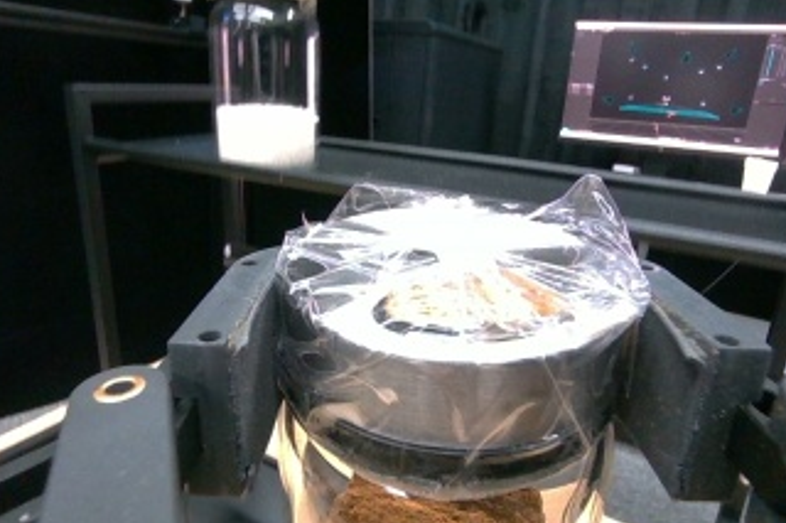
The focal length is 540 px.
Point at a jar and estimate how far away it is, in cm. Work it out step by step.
Pixel: (264, 25)
Opposite edges: (212, 60), (318, 60)
Apparent span = 318 - 212 = 106 px
Real span: about 5.3 cm
Depth = focal length * real span / apparent span = 540 * 5.3 / 106 = 27.0 cm
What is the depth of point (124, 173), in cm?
129.8
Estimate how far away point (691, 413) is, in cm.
7.1
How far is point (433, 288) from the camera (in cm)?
8.1
